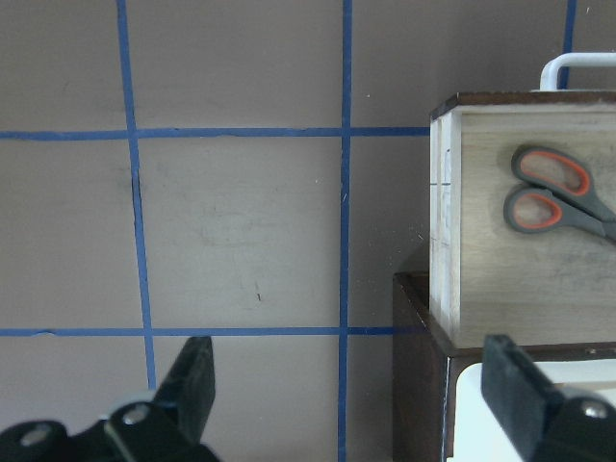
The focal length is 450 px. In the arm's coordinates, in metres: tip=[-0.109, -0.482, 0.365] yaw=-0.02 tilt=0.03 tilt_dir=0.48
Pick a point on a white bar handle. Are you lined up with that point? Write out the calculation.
White bar handle: at (580, 60)
Where the gripper would land: (325, 203)
Error right in the picture ≈ 0.201 m
Error up in the picture ≈ 0.130 m
Picture right, in the arm's axes = (cos(yaw), sin(yaw)) = (cos(-0.02), sin(-0.02)) = (1.000, -0.020)
Picture up, in the arm's axes = (-sin(yaw), cos(yaw)) = (0.020, 1.000)
Move = error right × picture right + error up × picture up = 0.201 × (1.000, -0.020) + 0.130 × (0.020, 1.000) = (0.204, 0.126) m
Target = tip + move = (-0.109, -0.482) + (0.204, 0.126) = (0.095, -0.356) m
Distance to move = √(0.204² + 0.126²) = 0.240 m
Lined up (within 0.02 m)? 0.240 ≥ 0.02, so no
